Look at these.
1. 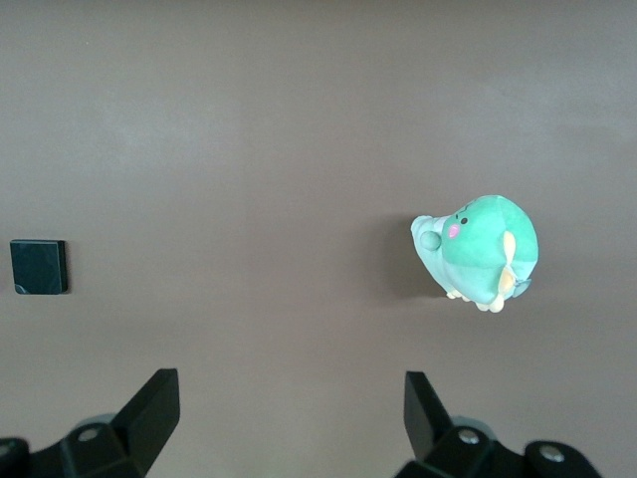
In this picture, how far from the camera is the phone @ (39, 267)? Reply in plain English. In camera coordinates, the phone @ (39, 267) has a depth of 58.3 centimetres.
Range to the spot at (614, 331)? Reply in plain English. From the look of it, the spot at (614, 331) is 61.3 centimetres from the camera.
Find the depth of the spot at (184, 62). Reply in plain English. The spot at (184, 62) sits 55.4 centimetres from the camera.
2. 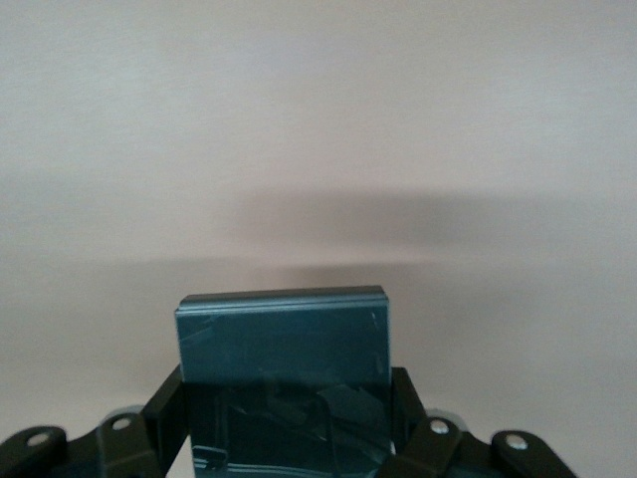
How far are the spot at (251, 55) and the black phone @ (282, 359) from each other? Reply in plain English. Between the spot at (251, 55) and the black phone @ (282, 359), the distance is 15.7 centimetres.
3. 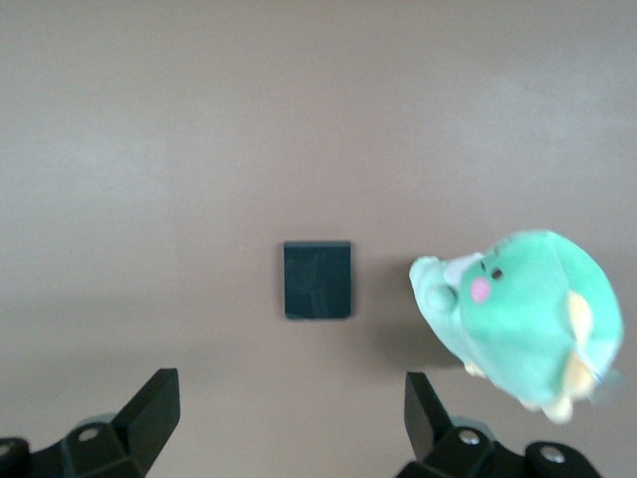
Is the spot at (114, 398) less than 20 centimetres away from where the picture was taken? no
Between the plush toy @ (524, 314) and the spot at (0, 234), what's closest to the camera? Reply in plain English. From the camera's viewpoint, the closer of the plush toy @ (524, 314) and the spot at (0, 234) is the plush toy @ (524, 314).
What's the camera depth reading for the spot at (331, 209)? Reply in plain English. The distance from the camera to the spot at (331, 209) is 41.7 centimetres.
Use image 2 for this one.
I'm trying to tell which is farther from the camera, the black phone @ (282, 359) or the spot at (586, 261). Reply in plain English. Of the black phone @ (282, 359) and the spot at (586, 261), the one farther from the camera is the spot at (586, 261).
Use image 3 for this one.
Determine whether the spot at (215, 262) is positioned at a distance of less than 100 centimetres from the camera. yes
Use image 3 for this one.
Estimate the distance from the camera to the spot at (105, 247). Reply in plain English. The camera depth at the spot at (105, 247) is 41.5 centimetres.
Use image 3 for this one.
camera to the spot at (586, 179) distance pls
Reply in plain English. The range from the camera to the spot at (586, 179) is 42.1 centimetres.
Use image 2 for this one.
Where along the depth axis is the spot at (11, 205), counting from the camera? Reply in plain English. The range from the camera to the spot at (11, 205) is 21.2 centimetres.
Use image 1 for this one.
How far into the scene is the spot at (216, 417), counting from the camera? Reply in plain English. The distance from the camera to the spot at (216, 417) is 63.8 centimetres.
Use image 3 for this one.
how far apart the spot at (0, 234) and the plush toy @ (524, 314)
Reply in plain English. The direct distance between the spot at (0, 234) and the plush toy @ (524, 314) works out to 50.8 centimetres.
